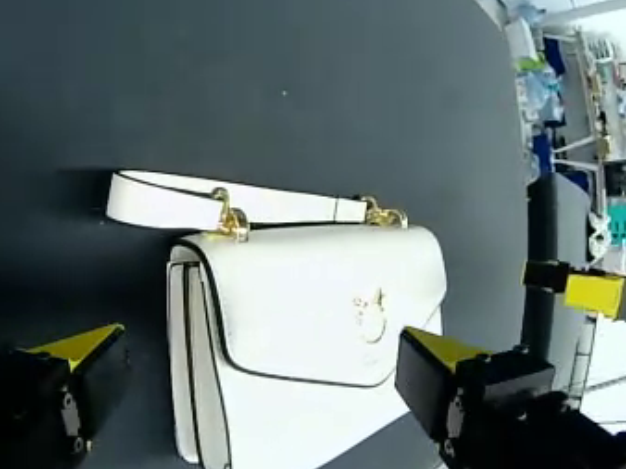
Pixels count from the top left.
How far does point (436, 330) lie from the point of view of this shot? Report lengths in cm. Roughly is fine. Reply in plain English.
The depth of point (436, 330) is 29 centimetres.

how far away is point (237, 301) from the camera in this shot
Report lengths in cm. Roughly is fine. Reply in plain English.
The image puts point (237, 301) at a depth of 17 centimetres.

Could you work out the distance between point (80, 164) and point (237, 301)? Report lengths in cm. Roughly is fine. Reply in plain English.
The 3D distance between point (80, 164) and point (237, 301) comes to 10 centimetres.

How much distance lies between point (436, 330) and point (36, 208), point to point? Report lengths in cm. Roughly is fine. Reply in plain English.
The distance separating point (436, 330) and point (36, 208) is roughly 28 centimetres.

